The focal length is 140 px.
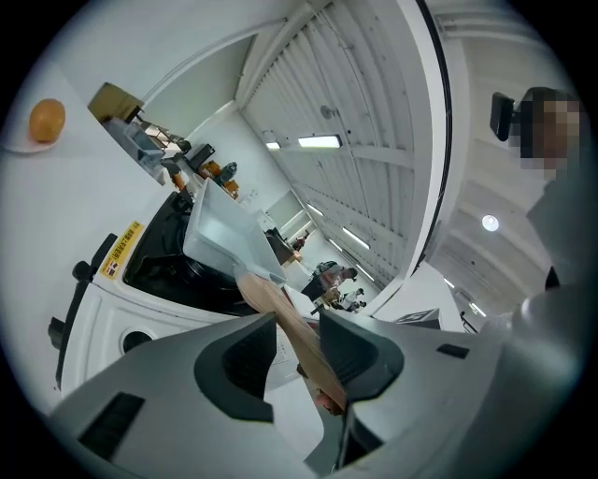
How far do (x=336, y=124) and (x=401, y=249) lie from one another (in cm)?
303.7

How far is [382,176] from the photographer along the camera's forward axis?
77.72 inches

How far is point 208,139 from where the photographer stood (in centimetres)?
384.8

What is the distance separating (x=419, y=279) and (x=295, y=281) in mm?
4355

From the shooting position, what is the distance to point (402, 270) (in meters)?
3.152

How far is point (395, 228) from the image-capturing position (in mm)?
2655

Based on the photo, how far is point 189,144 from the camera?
9.886ft

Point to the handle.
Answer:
(289,326)

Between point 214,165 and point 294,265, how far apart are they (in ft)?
15.593

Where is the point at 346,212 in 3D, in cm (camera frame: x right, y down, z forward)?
(146.1, -81.2, 418.4)

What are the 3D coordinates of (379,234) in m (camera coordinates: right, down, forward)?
(2.110, -0.125, 3.377)

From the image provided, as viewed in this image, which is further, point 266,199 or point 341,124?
point 266,199

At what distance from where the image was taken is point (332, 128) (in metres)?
2.023

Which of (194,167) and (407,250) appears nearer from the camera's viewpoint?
(407,250)

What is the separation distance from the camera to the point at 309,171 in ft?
13.613

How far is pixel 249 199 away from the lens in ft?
19.499

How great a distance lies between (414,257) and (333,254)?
482.9 centimetres

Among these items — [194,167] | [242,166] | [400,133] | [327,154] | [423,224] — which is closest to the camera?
[400,133]
